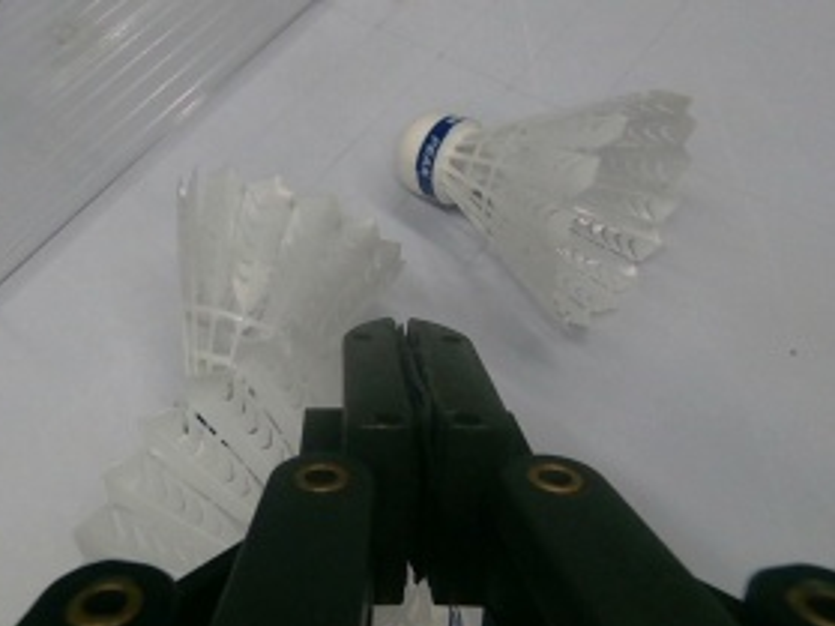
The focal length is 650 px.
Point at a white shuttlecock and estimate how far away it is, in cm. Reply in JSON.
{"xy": [558, 181], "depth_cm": 15.1}
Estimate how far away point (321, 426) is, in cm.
9.3
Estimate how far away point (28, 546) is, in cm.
17.6
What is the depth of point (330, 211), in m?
0.145
